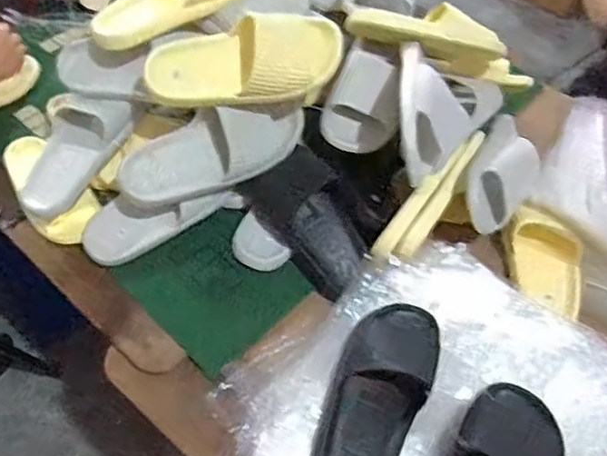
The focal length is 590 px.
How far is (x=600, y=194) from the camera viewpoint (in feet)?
2.927

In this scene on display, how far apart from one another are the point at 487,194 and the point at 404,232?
123 mm

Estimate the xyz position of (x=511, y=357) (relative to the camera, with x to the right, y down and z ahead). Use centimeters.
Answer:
(25.4, 16.2, 75.9)

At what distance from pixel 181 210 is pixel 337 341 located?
28.4cm

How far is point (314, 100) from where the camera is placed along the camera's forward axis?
933 millimetres

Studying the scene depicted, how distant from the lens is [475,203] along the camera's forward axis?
849 millimetres

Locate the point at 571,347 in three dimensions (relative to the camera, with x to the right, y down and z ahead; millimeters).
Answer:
(327, 150, 767)

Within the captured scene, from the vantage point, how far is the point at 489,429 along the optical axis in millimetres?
694

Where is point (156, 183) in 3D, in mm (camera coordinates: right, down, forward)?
(-204, -60, 796)

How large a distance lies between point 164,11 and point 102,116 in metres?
0.166

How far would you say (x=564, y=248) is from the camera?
0.905 metres

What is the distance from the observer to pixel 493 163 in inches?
32.88

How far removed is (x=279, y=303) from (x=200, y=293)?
113 mm

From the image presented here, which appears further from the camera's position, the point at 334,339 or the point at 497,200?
the point at 497,200

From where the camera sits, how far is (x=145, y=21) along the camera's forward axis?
0.780m

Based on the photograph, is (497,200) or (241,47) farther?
(497,200)

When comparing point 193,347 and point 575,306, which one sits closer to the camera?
point 193,347

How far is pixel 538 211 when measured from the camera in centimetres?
87.7

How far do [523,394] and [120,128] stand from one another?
2.107 feet

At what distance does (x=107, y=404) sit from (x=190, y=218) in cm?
63.8

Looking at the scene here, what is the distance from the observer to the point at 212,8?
31.52 inches
